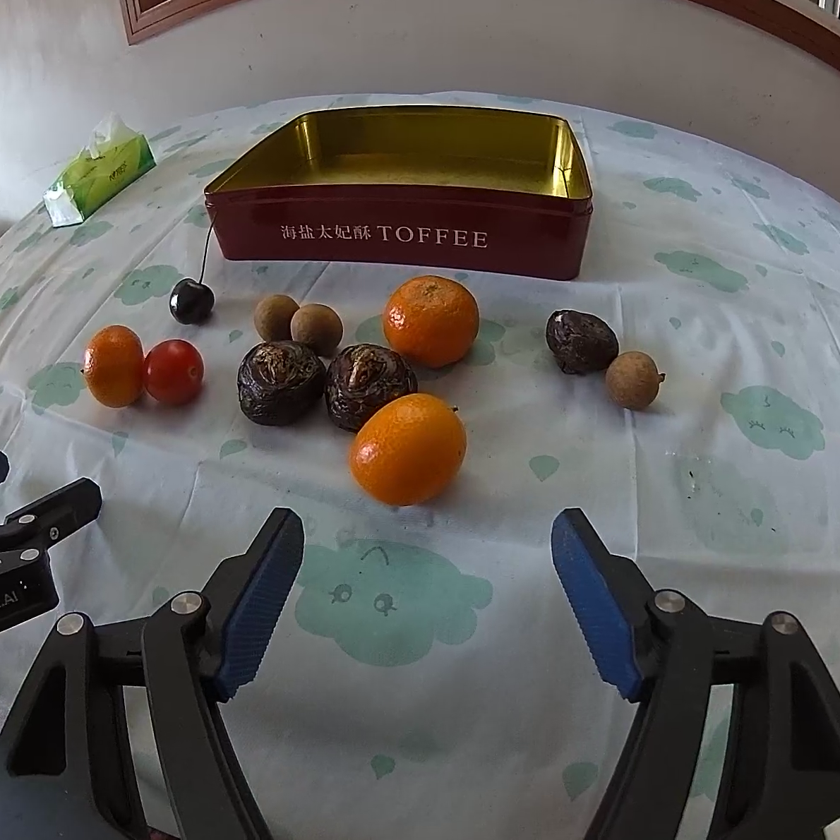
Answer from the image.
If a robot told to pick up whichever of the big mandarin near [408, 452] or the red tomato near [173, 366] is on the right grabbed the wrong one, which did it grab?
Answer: the red tomato
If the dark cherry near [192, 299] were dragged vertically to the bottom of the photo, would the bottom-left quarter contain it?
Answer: yes
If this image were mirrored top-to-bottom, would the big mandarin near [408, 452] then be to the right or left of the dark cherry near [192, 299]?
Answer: right
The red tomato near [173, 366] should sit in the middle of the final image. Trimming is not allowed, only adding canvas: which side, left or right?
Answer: left
